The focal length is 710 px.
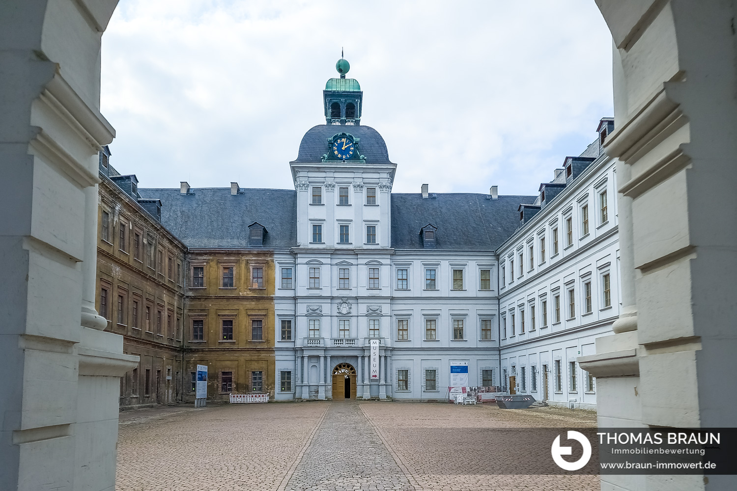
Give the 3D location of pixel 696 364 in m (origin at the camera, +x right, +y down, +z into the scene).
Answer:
(1.90, 0.69, 4.14)

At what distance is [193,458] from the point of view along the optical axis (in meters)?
15.2

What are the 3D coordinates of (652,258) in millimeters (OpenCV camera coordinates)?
(1868, 86, 4699)

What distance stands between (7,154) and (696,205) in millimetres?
4122

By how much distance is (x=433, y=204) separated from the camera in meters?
59.2

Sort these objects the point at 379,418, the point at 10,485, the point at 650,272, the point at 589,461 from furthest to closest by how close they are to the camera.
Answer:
1. the point at 379,418
2. the point at 589,461
3. the point at 650,272
4. the point at 10,485

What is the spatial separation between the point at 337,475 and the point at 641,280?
326 inches

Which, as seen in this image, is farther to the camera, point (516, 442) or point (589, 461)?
point (516, 442)

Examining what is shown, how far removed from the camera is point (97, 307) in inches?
1411

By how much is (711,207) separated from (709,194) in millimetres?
81

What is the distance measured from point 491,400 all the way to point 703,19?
141 ft

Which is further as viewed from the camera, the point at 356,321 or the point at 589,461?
the point at 356,321

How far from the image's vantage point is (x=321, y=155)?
5412cm

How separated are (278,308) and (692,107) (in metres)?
50.0

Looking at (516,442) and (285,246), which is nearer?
(516,442)

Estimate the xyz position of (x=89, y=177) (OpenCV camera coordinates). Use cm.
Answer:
(-204, -50, 522)

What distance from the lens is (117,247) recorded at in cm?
3797

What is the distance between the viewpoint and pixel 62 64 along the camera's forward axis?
475 centimetres

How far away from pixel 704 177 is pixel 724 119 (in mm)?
386

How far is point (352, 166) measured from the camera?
53.3m

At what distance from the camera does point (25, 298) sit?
4.16 meters

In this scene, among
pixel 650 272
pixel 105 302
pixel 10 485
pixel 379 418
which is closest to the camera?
pixel 10 485

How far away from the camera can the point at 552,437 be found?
19.2 m
